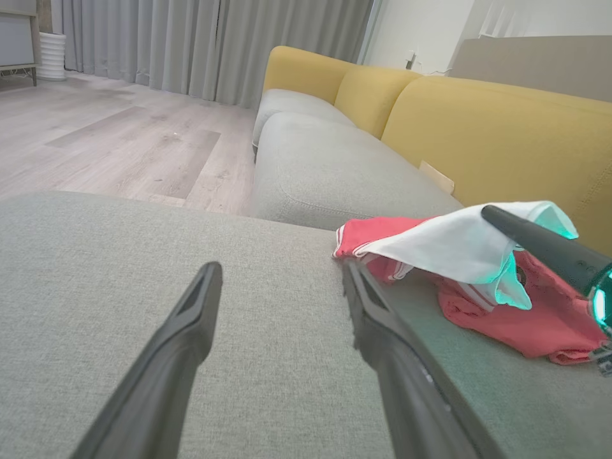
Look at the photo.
### Can you tell how far the spot at (x=366, y=214) is from the camera? Roughly is fine.
678 millimetres

### Between the spot at (x=524, y=241) and the spot at (x=61, y=103), what's closest to the camera?
The spot at (x=524, y=241)

### Estimate how far from the lens the spot at (x=234, y=338) is. Roughly is fine.
236 millimetres

### closer to camera: the spot at (x=327, y=205) or the spot at (x=175, y=397)?
The spot at (x=175, y=397)

### Roughly how far is the spot at (x=234, y=338) from the spot at (x=61, y=103) in the actual scene? Roughly is fine.
2502 millimetres

